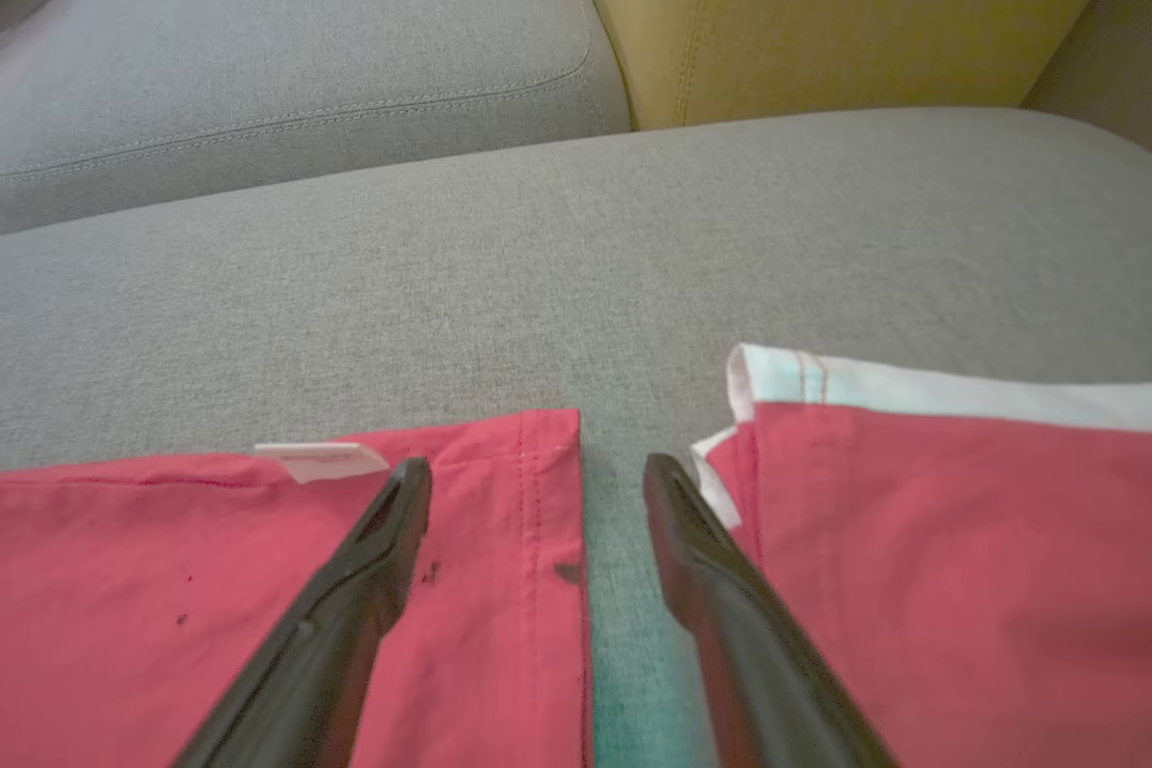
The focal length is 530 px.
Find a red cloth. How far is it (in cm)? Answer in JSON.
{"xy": [984, 544], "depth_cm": 10.2}
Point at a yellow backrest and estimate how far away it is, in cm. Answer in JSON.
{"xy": [727, 58], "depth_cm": 36.2}
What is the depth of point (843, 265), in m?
0.200
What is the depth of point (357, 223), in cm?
23.9
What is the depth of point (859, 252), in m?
0.204
